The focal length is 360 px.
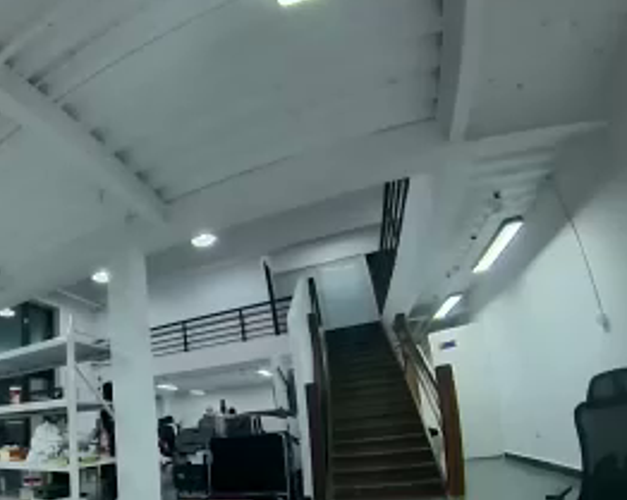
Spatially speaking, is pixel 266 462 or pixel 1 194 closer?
pixel 1 194

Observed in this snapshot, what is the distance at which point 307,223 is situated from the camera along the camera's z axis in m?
8.53

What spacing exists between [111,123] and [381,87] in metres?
1.55

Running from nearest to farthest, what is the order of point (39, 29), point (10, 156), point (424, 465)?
point (39, 29) < point (10, 156) < point (424, 465)

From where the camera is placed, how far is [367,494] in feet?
11.63

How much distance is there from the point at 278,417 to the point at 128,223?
9.365ft

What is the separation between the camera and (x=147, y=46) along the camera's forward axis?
5.247 ft

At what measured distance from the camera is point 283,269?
31.427 ft

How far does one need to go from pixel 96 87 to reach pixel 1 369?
234.1 cm

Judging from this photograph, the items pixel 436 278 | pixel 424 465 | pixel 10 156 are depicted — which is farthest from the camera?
pixel 436 278

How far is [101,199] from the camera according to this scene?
2.41 metres

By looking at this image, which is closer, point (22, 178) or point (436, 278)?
point (22, 178)

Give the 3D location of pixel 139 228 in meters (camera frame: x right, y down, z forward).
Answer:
(-1.301, -0.223, 2.680)

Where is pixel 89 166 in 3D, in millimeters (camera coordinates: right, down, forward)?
(-1202, -559, 1864)

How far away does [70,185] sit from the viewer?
7.046 ft

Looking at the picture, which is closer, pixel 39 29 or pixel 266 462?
pixel 39 29

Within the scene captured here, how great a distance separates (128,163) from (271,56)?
1091mm

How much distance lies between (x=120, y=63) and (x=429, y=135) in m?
1.92

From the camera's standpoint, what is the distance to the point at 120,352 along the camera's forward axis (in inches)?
89.30

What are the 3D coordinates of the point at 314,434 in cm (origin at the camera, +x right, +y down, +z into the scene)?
(13.7, 191.3, 374.6)

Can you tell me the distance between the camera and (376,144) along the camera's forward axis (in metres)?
2.68

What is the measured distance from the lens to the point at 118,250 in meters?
2.64

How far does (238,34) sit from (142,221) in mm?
1588
